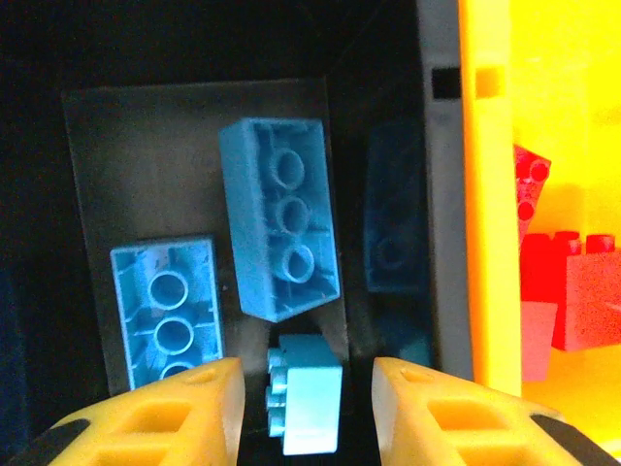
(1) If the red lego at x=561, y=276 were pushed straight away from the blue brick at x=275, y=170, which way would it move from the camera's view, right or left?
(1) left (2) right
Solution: 2
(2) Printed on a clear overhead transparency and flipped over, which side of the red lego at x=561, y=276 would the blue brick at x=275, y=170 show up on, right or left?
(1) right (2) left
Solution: 1
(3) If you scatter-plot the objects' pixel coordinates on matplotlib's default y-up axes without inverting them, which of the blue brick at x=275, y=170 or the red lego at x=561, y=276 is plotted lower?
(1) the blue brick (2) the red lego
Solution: 1
